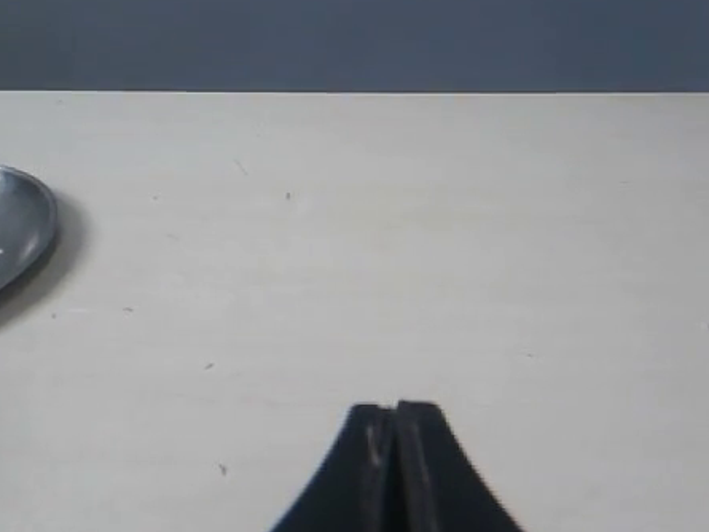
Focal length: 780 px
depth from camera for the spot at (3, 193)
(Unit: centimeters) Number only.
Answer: 51.8
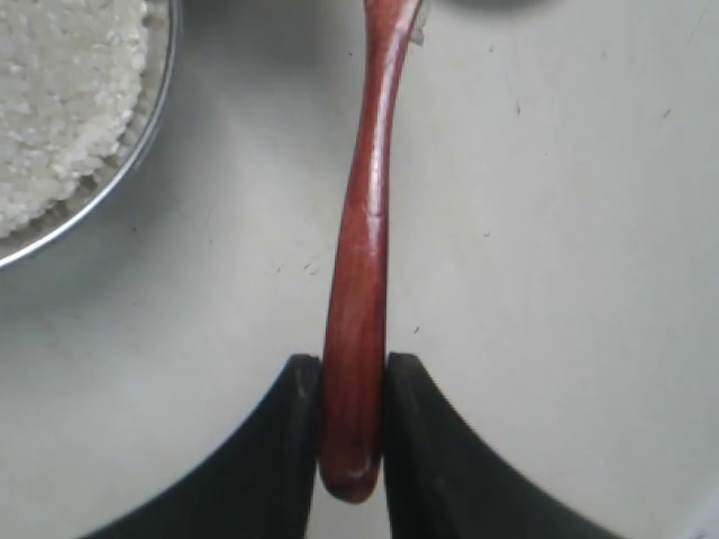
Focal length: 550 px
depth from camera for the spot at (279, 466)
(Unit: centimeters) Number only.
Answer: 7.4
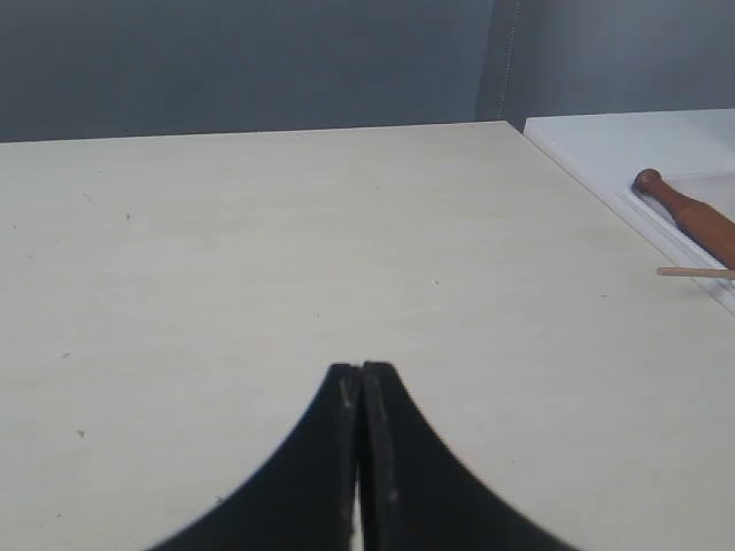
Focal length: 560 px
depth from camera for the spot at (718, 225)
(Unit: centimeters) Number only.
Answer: 45.6
